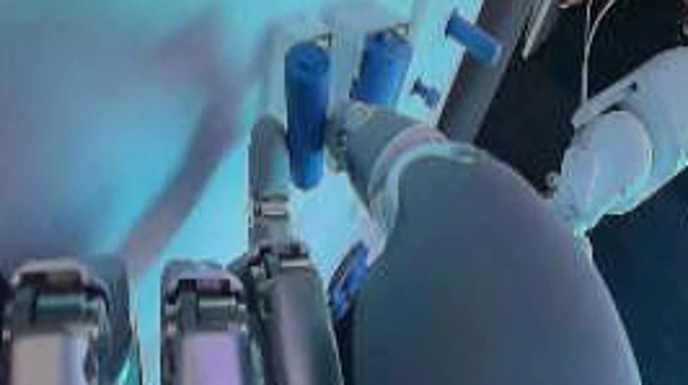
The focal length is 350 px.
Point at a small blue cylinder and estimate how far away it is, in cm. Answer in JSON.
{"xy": [386, 58], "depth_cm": 14.5}
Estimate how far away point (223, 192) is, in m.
0.148
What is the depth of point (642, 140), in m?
0.294
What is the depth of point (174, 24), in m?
0.089
